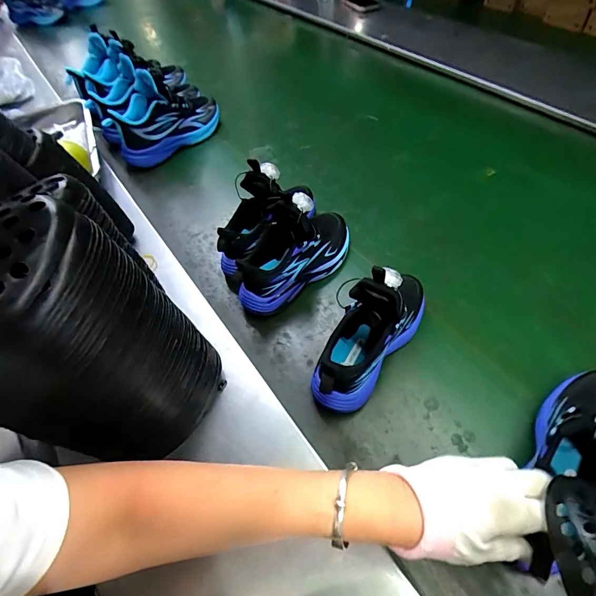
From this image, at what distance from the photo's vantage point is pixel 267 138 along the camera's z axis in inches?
36.84

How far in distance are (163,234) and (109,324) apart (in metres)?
0.426

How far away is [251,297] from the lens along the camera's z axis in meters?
0.514

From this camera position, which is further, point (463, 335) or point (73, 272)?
point (463, 335)

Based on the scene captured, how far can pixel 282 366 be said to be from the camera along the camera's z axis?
1.614 feet

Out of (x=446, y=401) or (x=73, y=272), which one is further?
(x=446, y=401)

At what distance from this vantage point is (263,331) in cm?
53.1

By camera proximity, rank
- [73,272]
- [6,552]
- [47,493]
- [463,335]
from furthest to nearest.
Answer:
[463,335] > [73,272] > [47,493] > [6,552]

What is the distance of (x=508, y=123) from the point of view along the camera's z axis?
71.4 centimetres

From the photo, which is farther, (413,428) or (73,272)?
(413,428)

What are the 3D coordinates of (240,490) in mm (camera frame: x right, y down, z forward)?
(-42, 142, 279)

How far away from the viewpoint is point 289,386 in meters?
0.476

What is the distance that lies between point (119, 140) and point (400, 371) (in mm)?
746

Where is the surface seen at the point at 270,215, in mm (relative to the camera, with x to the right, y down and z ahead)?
(-38, -115, 523)

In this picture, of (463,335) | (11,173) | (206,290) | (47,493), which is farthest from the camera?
(206,290)

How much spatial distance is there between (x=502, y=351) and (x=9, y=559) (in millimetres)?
500

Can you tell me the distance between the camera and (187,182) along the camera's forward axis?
77.3cm

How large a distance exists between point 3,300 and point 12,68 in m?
1.370

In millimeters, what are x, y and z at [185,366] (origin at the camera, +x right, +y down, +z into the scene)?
(-113, 69, 378)

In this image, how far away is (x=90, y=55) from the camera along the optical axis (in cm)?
105.7

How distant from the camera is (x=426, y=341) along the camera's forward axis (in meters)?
0.497

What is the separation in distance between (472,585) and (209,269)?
0.500 metres

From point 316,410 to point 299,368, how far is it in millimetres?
60
